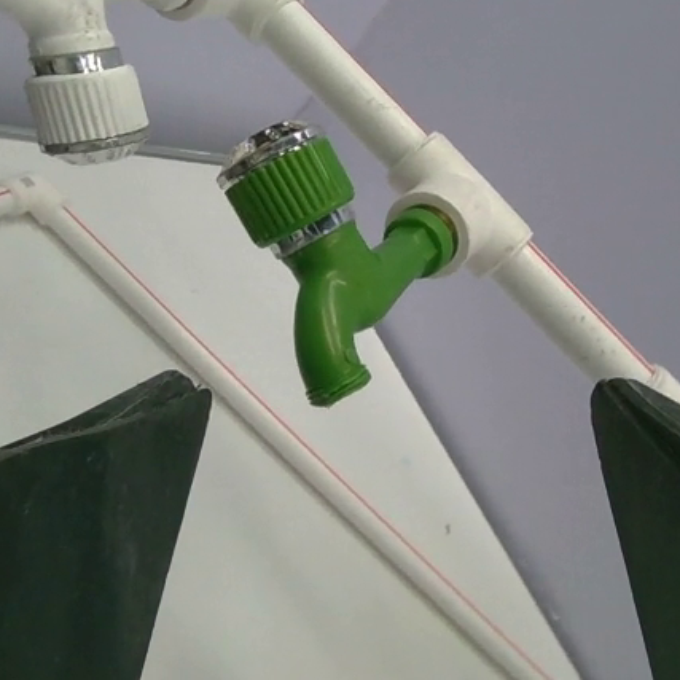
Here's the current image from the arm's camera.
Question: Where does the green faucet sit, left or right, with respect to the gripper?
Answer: left

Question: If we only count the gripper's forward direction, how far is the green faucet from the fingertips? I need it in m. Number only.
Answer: 0.077

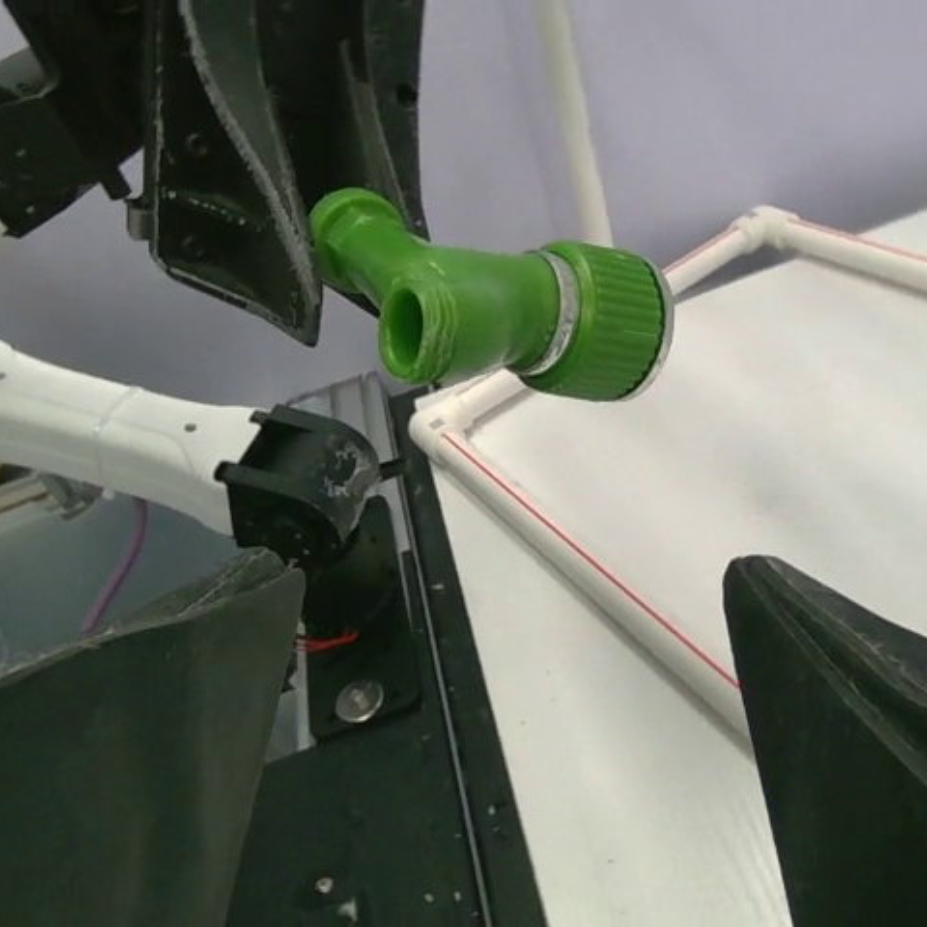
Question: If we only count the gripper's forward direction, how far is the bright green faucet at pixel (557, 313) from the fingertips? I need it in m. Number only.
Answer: 0.062

